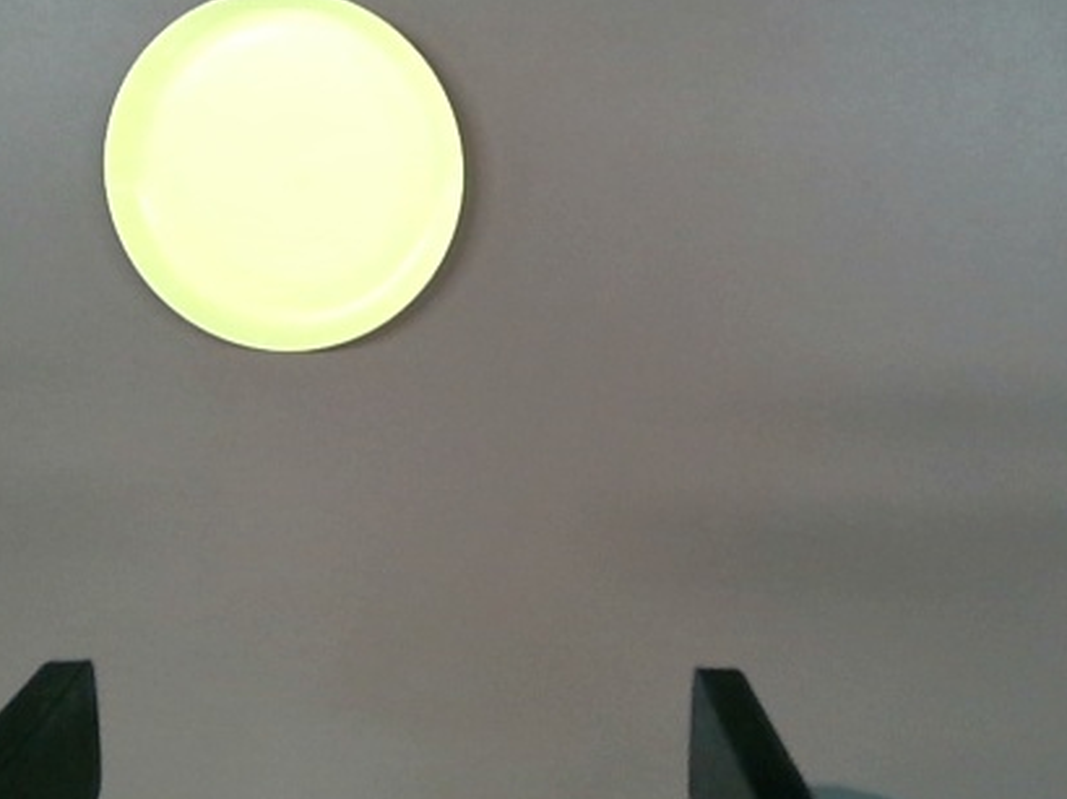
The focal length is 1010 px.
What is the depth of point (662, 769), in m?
0.589
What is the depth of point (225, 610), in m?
0.577
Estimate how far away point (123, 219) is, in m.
0.524
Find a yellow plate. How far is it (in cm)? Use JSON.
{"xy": [284, 165], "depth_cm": 52.8}
